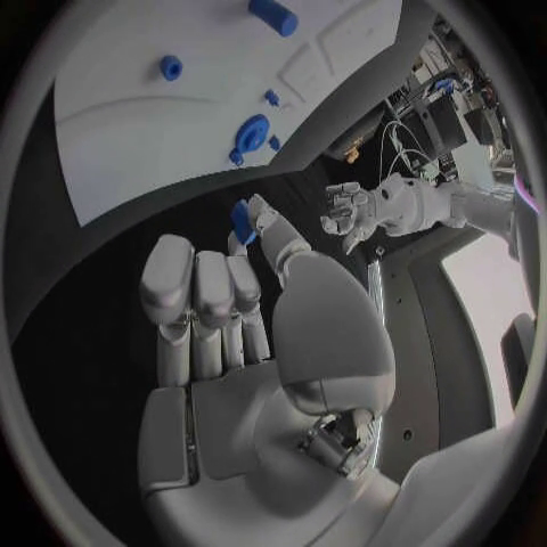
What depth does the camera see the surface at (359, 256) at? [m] Its depth is about 2.352 m.
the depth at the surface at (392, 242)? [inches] It's roughly 86.2 in from the lens.
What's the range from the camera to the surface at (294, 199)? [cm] The surface at (294, 199) sits about 130.0 cm away.
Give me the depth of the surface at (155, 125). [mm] It's roughly 91 mm from the lens.
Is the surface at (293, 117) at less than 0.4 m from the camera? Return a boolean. True
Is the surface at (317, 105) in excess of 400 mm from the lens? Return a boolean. False
